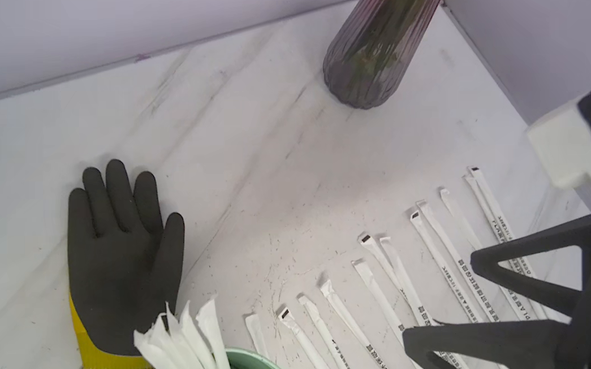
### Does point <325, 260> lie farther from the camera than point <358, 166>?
no

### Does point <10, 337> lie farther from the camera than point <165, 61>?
no

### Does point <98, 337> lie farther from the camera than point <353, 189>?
no

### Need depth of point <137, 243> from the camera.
about 0.363m

